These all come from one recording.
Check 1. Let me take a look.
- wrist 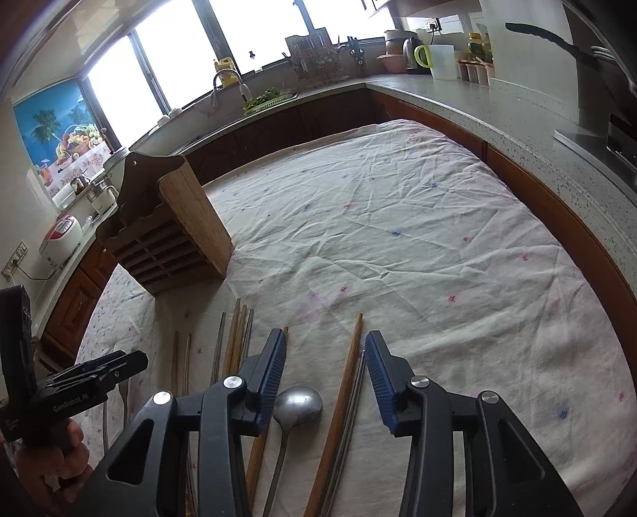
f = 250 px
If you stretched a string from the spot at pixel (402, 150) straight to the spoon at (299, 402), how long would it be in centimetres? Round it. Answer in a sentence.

Measured point to point, the spot at pixel (402, 150) and the spoon at (299, 402) are 40 cm apart.

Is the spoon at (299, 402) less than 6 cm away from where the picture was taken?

No.

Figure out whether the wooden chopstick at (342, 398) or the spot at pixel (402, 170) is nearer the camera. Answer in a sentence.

Between the spot at pixel (402, 170) and the wooden chopstick at (342, 398), the one that comes first in depth is the wooden chopstick at (342, 398).

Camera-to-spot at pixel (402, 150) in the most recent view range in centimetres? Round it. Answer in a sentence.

The spot at pixel (402, 150) in the most recent view appears at a camera distance of 37 cm.

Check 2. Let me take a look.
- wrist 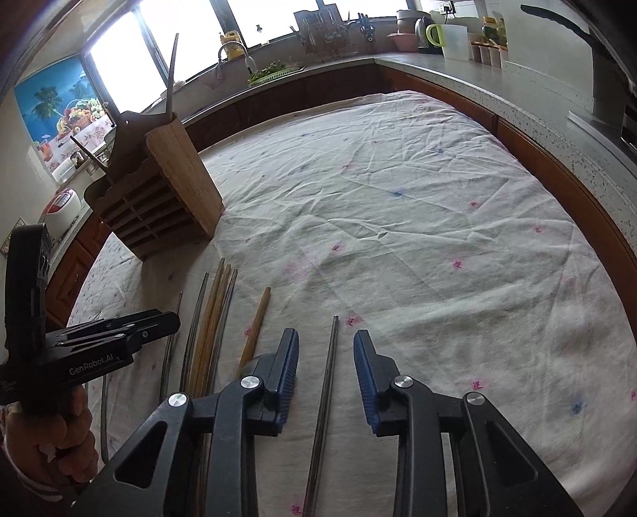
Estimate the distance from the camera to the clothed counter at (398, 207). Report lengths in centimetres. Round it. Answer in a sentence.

Along the camera's viewing axis, the clothed counter at (398, 207) is 20 cm out.

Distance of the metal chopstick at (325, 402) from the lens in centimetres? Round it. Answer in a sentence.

Measured from the camera, the metal chopstick at (325, 402) is 13 cm away.

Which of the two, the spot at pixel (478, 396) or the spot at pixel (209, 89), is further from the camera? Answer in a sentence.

Looking at the spot at pixel (478, 396) and the spot at pixel (209, 89), the one further back is the spot at pixel (209, 89).

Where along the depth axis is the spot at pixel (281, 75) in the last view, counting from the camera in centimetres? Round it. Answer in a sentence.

The distance from the camera to the spot at pixel (281, 75) in the last view is 97 cm.

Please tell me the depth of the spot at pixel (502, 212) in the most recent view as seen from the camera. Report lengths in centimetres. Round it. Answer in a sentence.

The photo places the spot at pixel (502, 212) in the most recent view at a depth of 17 cm.

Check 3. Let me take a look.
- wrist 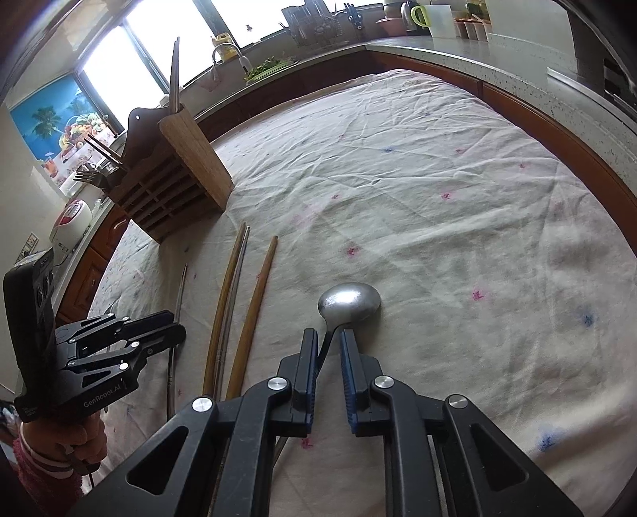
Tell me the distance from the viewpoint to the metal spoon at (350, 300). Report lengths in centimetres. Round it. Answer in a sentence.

The distance between the lens and the metal spoon at (350, 300) is 14 cm.

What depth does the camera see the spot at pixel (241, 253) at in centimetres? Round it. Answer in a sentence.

The camera sees the spot at pixel (241, 253) at a depth of 21 cm.

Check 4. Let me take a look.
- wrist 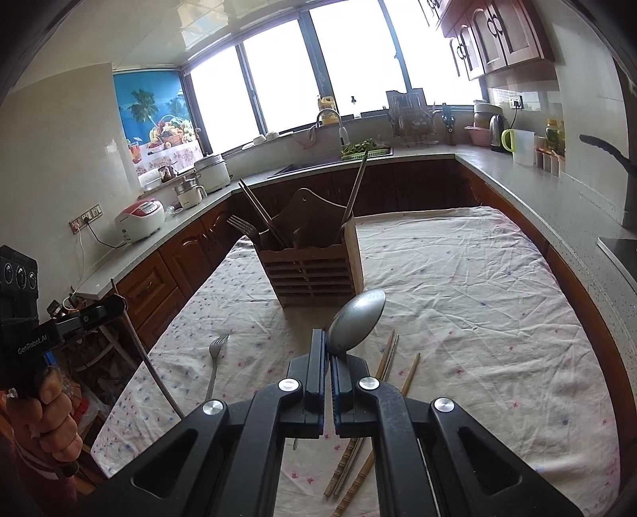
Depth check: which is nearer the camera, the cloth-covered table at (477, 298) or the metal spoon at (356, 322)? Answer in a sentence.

Of the cloth-covered table at (477, 298) and the metal spoon at (356, 322), nearest the camera position is the metal spoon.

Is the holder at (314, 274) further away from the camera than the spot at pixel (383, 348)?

Yes.

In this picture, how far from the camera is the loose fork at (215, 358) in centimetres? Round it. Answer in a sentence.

The estimated depth of the loose fork at (215, 358) from the camera is 36 cm.

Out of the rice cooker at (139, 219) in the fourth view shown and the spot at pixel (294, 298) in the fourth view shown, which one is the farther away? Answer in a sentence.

Between the rice cooker at (139, 219) in the fourth view shown and the spot at pixel (294, 298) in the fourth view shown, the one lying at greater depth is the rice cooker at (139, 219) in the fourth view shown.

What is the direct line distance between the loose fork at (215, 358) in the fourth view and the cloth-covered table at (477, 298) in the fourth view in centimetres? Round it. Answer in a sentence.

The distance from the loose fork at (215, 358) in the fourth view to the cloth-covered table at (477, 298) in the fourth view is 44 cm.

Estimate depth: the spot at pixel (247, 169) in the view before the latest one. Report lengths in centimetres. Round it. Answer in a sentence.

As far as I can tell, the spot at pixel (247, 169) in the view before the latest one is 32 cm from the camera.

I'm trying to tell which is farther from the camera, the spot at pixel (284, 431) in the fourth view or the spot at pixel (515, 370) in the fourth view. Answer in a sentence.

Of the pair the spot at pixel (284, 431) in the fourth view and the spot at pixel (515, 370) in the fourth view, the one farther out is the spot at pixel (515, 370) in the fourth view.

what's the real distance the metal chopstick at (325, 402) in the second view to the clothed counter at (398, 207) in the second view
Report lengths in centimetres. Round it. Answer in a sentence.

The 3D distance between the metal chopstick at (325, 402) in the second view and the clothed counter at (398, 207) in the second view comes to 17 cm.

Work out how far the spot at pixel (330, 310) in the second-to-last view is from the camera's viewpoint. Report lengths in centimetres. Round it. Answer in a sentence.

The spot at pixel (330, 310) in the second-to-last view is at a depth of 14 cm.

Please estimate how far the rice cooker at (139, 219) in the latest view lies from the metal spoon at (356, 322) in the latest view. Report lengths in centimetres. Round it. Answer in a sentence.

From the rice cooker at (139, 219) in the latest view to the metal spoon at (356, 322) in the latest view it is 146 cm.

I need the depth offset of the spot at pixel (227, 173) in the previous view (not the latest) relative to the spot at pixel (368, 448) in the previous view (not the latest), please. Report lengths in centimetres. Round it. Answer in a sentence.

Behind the spot at pixel (368, 448) in the previous view (not the latest), at a greater camera distance, sits the spot at pixel (227, 173) in the previous view (not the latest), by 21 cm.

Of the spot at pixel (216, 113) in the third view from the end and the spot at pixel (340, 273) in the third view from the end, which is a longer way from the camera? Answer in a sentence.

When the spot at pixel (216, 113) in the third view from the end and the spot at pixel (340, 273) in the third view from the end are compared by camera distance, the farther is the spot at pixel (216, 113) in the third view from the end.

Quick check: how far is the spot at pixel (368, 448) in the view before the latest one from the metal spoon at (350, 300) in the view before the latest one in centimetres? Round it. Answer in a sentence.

Going straight from the spot at pixel (368, 448) in the view before the latest one to the metal spoon at (350, 300) in the view before the latest one covers 8 cm.

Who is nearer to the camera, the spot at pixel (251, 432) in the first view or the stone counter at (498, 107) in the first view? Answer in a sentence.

Of the stone counter at (498, 107) in the first view and the spot at pixel (251, 432) in the first view, the one nearer the lens is the spot at pixel (251, 432) in the first view.

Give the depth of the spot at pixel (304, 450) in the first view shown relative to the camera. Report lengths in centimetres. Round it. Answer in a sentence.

Seen from the camera, the spot at pixel (304, 450) in the first view shown lies at a depth of 13 cm.

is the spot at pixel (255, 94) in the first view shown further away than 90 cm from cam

Yes.

